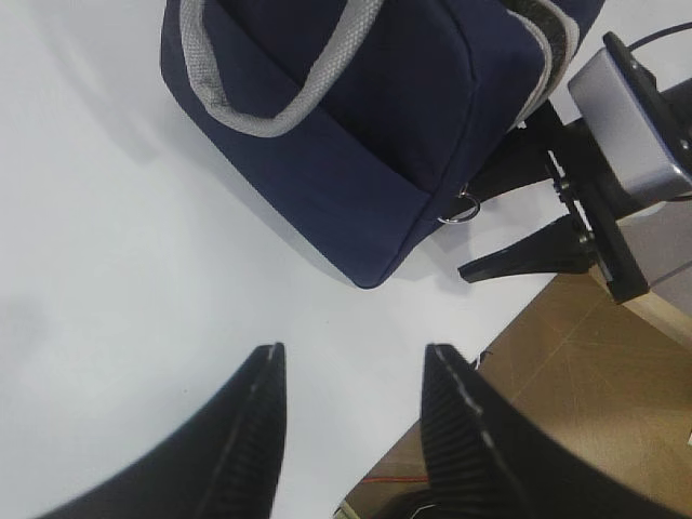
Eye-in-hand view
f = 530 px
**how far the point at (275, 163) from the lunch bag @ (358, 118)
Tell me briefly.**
The lunch bag @ (358, 118) lies at a distance from the point at (275, 163) of about 84 mm.

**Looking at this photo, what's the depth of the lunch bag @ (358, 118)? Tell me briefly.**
The estimated depth of the lunch bag @ (358, 118) from the camera is 261 mm.

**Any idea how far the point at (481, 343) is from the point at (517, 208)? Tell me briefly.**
distance from the point at (481, 343) to the point at (517, 208) is roughly 119 mm

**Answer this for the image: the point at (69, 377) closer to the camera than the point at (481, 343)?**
Yes

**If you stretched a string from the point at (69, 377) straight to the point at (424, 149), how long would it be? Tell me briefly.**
Measured point to point, the point at (69, 377) and the point at (424, 149) are 236 mm apart.

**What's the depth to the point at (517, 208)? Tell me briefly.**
The estimated depth of the point at (517, 208) from the camera is 422 mm.

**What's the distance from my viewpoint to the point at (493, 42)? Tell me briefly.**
In this image, the depth of the point at (493, 42) is roughly 210 mm.

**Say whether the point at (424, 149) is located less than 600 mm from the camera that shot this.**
Yes

